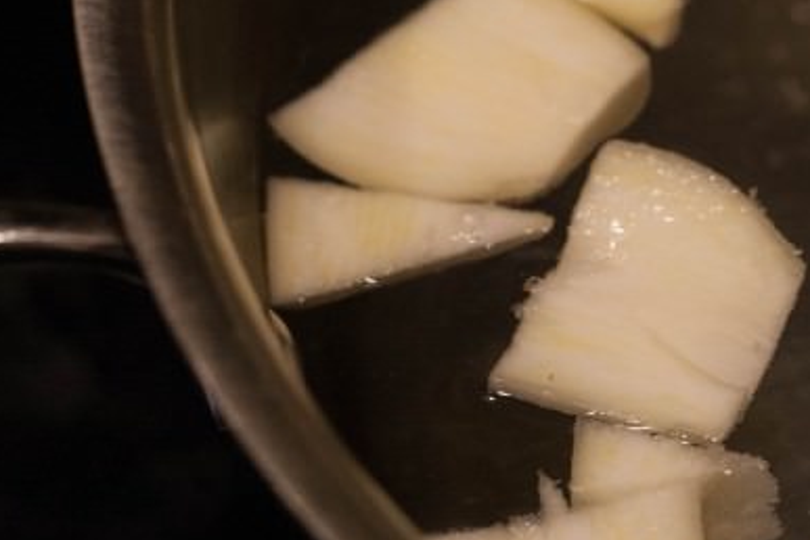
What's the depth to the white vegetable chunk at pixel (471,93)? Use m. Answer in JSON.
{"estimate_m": 0.368}
